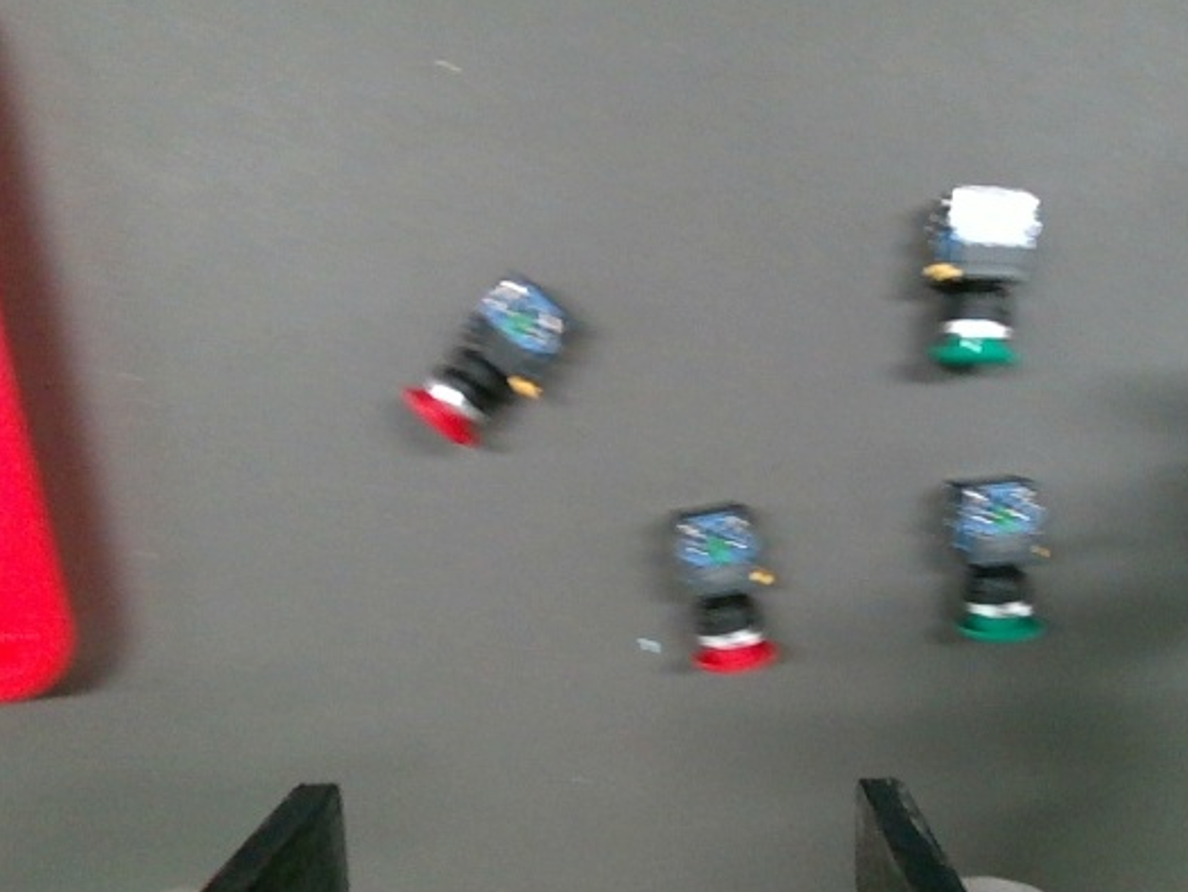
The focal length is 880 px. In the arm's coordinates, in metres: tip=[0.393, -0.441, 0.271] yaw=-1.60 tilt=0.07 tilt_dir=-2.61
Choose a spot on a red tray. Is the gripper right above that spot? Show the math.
Red tray: at (1, 628)
Where the gripper would land: (616, 549)
Offset right in the picture ≈ -0.308 m
Offset up in the picture ≈ -0.032 m
Picture right, in the arm's axes = (cos(yaw), sin(yaw)) = (cos(-1.60), sin(-1.60)) = (-0.029, -1.000)
Picture up, in the arm's axes = (-sin(yaw), cos(yaw)) = (1.000, -0.029)
Move = offset right × picture right + offset up × picture up = -0.308 × (-0.029, -1.000) + (-0.032) × (1.000, -0.029) = (-0.023, 0.309) m
Target = tip + move = (0.393, -0.441) + (-0.023, 0.309) = (0.370, -0.132) m
Length of the move = √((-0.023)² + 0.309²) = 0.310 m
Lined up (within 0.02 m)? 0.310 ≥ 0.02, so no
